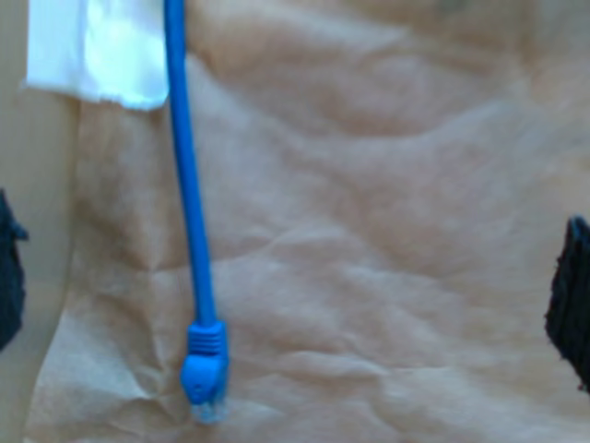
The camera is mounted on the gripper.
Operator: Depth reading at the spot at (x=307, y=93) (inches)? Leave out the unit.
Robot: 9.0
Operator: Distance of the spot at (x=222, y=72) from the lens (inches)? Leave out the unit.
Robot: 9.1
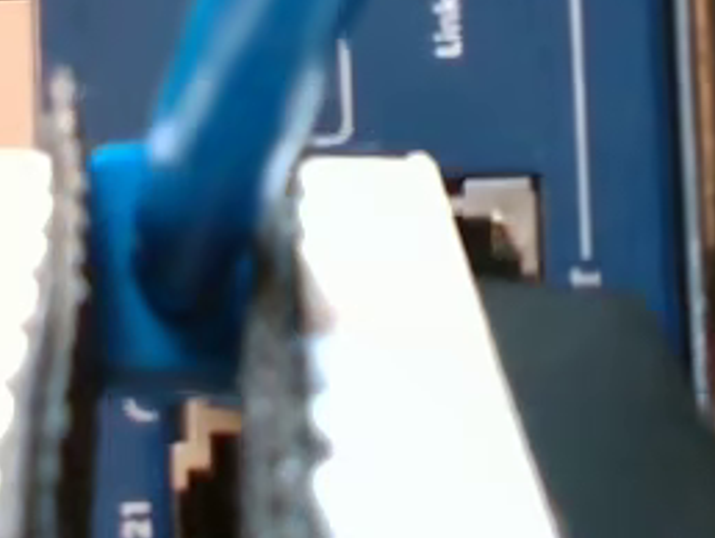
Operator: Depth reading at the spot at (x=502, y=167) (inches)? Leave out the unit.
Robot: 4.8
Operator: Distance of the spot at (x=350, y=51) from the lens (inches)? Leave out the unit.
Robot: 4.9
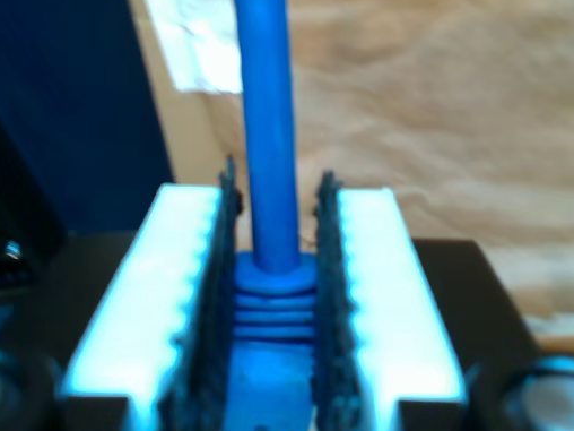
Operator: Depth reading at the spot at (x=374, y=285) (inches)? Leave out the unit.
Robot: 3.3
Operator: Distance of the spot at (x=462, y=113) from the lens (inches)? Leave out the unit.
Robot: 15.4
